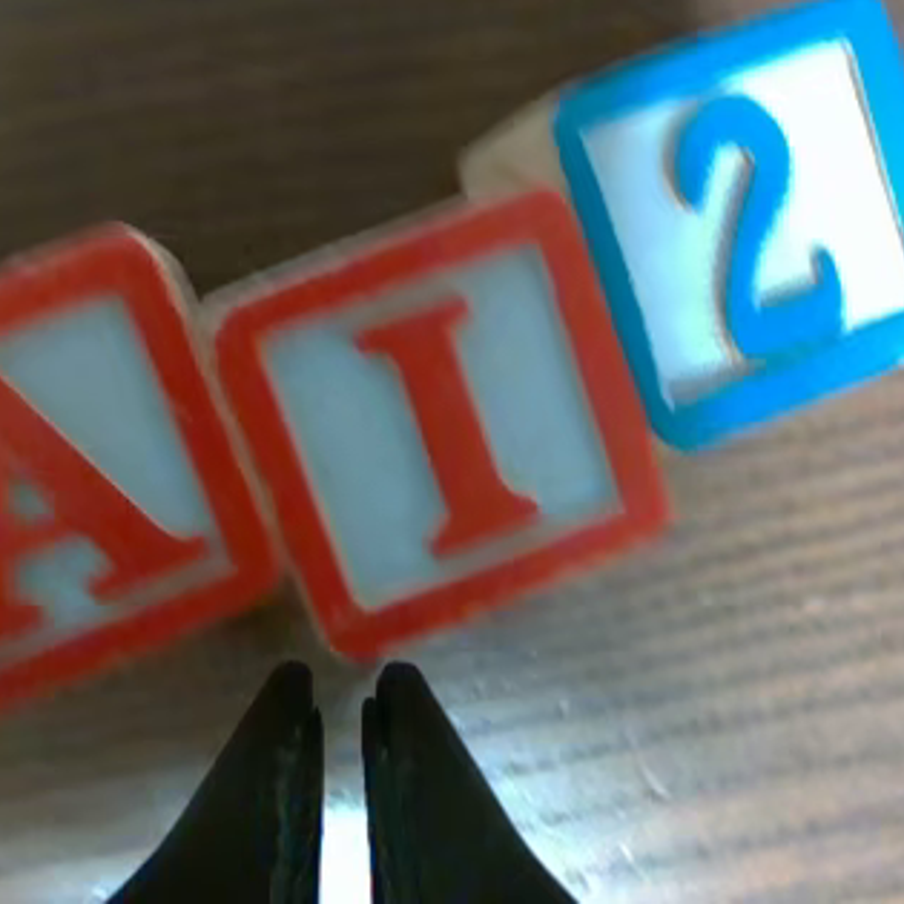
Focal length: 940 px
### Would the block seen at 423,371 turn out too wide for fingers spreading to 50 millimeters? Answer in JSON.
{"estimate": false}

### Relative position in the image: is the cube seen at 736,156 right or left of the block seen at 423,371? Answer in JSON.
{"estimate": "right"}

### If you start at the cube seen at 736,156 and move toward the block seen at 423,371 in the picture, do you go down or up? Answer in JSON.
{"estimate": "down"}

